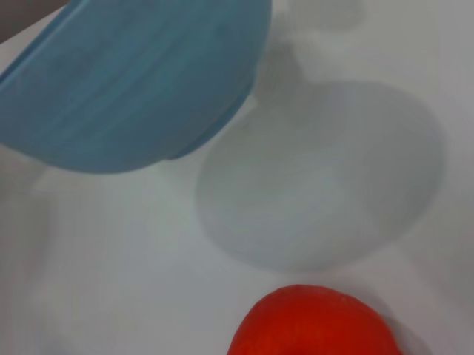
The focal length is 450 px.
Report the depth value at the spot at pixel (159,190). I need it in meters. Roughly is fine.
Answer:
Somewhere near 0.31 m.
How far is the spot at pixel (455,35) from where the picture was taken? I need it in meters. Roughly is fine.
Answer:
Close to 0.30 m.
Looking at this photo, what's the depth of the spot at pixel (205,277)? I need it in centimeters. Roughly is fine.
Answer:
Maybe 25 cm.
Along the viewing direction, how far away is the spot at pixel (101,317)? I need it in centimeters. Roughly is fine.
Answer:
The camera is 26 cm from the spot at pixel (101,317).
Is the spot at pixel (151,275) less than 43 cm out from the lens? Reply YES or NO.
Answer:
YES
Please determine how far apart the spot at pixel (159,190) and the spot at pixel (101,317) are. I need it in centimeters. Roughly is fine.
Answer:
About 9 cm.
